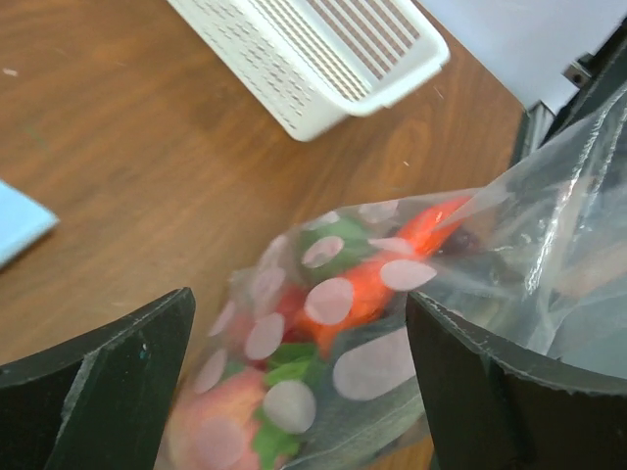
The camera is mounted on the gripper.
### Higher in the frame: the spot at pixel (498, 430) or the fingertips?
The fingertips

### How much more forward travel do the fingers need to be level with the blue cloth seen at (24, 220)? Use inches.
~4.0 inches

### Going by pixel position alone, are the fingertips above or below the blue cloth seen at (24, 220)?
Below

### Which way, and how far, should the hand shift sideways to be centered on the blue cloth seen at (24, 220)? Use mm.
Left 192 millimeters

